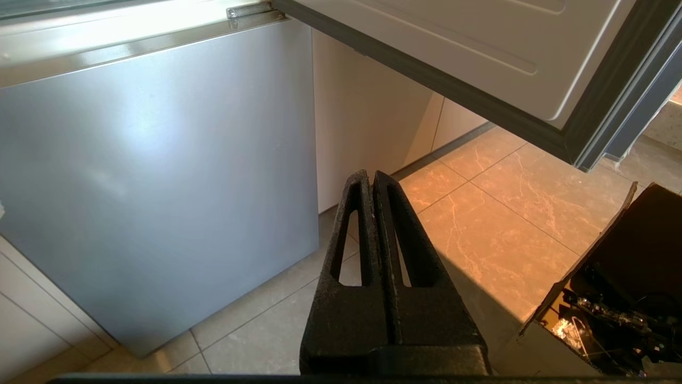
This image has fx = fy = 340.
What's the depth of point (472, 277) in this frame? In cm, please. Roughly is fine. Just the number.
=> 115
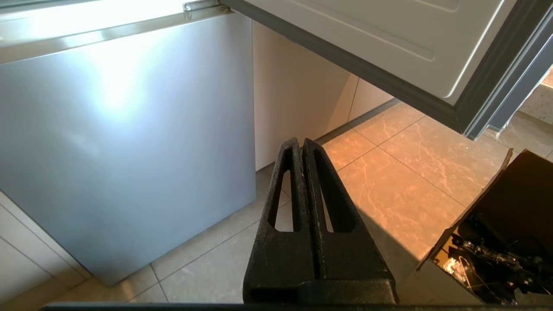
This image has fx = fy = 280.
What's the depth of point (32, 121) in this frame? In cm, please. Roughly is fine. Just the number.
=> 52
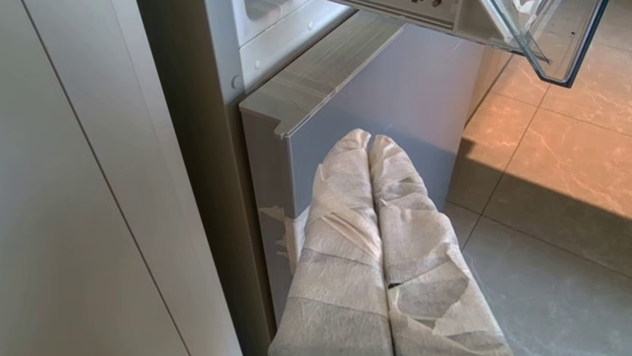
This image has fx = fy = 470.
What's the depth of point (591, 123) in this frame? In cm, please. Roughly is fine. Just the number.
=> 160
